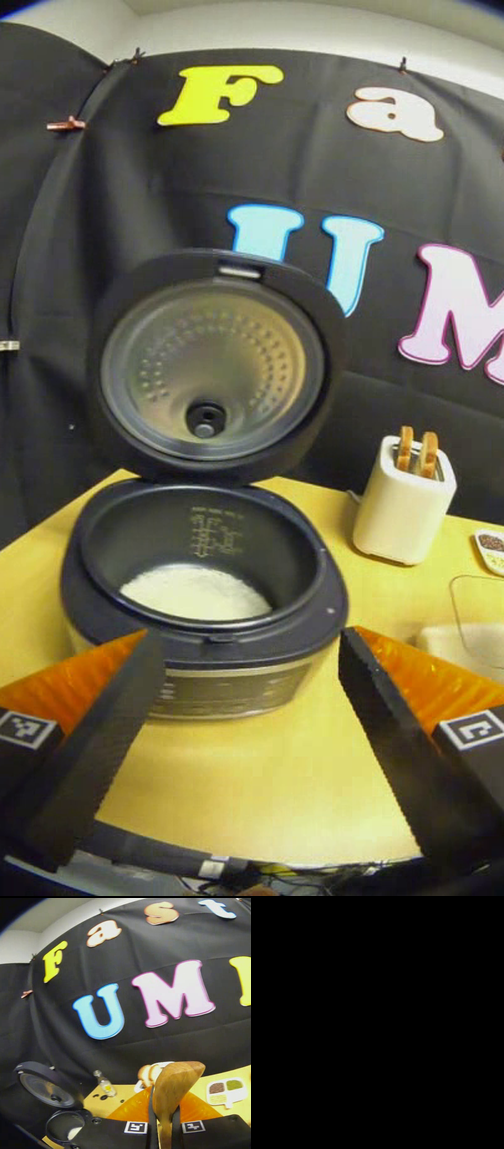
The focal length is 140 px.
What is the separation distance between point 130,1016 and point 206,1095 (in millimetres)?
564

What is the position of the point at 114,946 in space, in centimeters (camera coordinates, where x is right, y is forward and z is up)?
(-9.9, 67.1, 50.1)

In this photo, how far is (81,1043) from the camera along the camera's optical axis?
82.7cm

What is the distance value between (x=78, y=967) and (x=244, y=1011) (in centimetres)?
103.2

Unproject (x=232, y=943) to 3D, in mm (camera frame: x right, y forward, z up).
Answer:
(532, 432, 523)

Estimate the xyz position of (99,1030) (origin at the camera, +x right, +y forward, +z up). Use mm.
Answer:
(-154, 787, -47)

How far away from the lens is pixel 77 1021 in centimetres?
81.7

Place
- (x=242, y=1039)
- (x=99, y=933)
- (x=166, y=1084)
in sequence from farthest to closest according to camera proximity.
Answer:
(x=99, y=933) > (x=242, y=1039) > (x=166, y=1084)

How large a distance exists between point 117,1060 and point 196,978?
27.10 inches

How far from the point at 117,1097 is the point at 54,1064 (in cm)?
53.9

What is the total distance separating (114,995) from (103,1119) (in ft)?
2.283

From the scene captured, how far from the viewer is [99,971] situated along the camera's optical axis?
2.384ft

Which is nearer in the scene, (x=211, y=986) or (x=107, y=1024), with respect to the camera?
(x=211, y=986)

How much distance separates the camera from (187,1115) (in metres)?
0.067

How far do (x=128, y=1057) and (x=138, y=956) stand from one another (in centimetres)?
64.2

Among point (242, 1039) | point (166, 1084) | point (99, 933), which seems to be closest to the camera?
point (166, 1084)

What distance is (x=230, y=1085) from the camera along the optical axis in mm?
355

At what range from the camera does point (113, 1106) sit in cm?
55.3

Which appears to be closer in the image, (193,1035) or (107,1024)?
(193,1035)

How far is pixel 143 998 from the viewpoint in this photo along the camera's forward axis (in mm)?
667

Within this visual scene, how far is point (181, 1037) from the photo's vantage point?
63.2 cm

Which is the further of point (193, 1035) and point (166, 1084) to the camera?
point (193, 1035)

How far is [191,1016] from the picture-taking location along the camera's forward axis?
0.598 m
